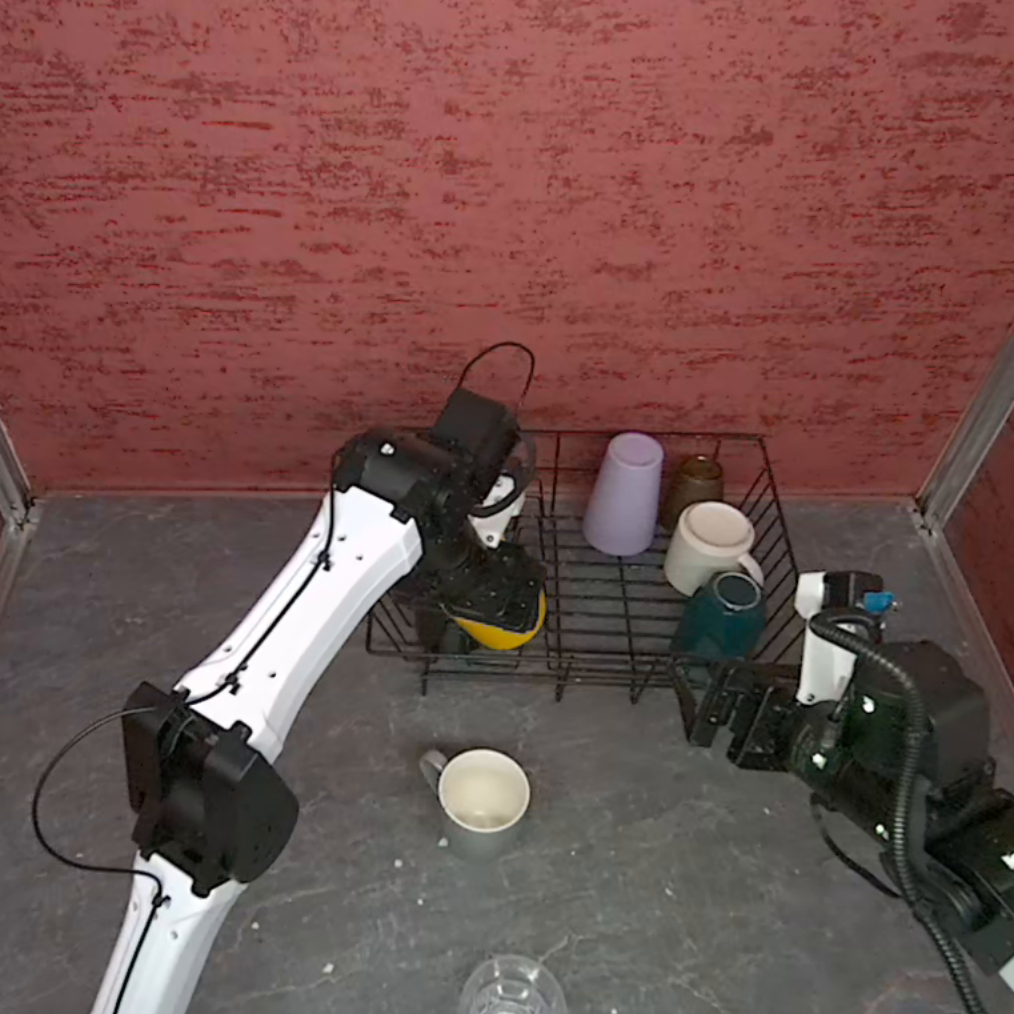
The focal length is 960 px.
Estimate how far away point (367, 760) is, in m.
1.006
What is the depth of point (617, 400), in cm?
114.9
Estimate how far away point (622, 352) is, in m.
1.100
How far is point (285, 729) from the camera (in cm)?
59.7
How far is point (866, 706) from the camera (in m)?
0.551
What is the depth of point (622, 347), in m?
1.097
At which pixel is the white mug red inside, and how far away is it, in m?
(712, 538), 1.066 m
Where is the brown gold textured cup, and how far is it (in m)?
(700, 477), 1.129 m
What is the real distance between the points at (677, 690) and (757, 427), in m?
0.594
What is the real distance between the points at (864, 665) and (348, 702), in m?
0.601
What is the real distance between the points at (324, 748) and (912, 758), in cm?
61.4
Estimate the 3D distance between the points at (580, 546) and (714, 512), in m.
0.163
